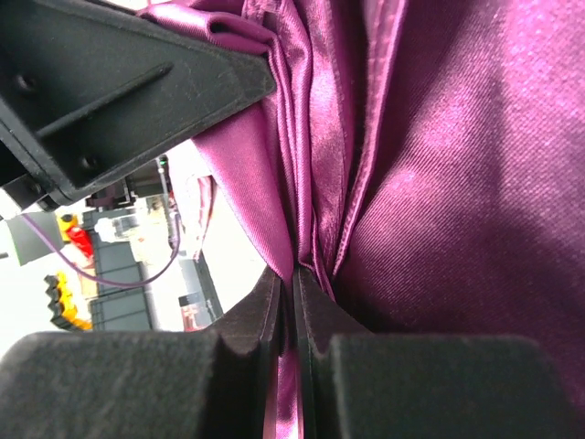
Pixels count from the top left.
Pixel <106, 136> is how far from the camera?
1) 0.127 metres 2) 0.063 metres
1)
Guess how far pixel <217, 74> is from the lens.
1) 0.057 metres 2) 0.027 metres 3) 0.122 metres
3)
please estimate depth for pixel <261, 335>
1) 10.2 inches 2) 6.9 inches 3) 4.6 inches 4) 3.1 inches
4)
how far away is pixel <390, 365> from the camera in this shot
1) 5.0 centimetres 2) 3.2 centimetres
2)
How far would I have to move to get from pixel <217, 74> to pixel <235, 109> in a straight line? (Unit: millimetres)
13 millimetres.
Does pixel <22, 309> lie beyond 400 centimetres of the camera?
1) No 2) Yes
1)
